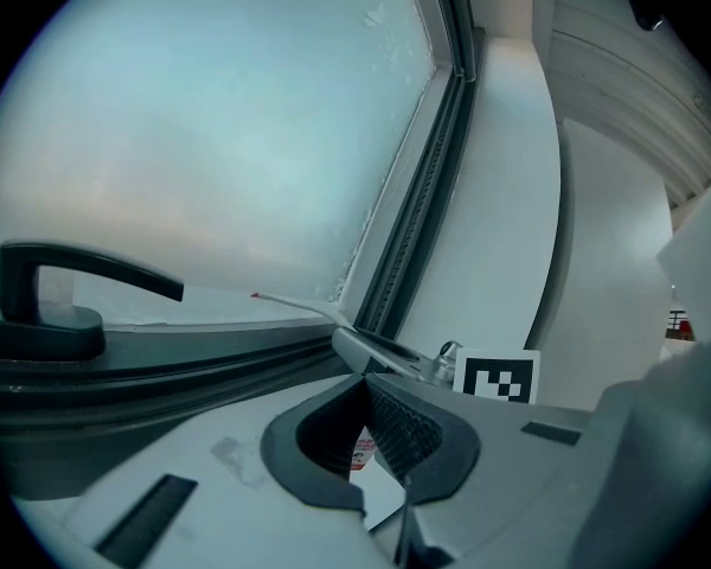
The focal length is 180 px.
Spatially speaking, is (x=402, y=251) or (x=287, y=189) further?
(x=402, y=251)

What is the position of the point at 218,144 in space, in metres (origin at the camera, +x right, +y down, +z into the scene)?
(-0.110, -0.112, 0.102)

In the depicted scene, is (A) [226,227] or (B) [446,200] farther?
(B) [446,200]

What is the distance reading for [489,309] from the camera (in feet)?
0.977

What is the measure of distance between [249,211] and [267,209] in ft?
0.063

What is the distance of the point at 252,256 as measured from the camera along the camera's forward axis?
17.1cm

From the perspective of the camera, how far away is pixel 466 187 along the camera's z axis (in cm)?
33.9

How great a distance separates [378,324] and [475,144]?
50.0 centimetres

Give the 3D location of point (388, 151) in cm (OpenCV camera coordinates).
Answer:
(6.0, -25.4, 29.3)

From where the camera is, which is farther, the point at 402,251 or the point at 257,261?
the point at 402,251

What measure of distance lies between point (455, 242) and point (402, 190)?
0.155 metres

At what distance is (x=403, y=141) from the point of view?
31.8 centimetres

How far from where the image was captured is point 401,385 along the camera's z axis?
0.087 m

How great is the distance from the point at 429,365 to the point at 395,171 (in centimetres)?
34.7

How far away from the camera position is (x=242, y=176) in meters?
0.130

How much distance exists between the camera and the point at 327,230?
25.0cm

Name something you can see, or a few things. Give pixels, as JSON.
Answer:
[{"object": "blade", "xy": [296, 301]}]

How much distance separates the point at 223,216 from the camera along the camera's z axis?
0.431ft
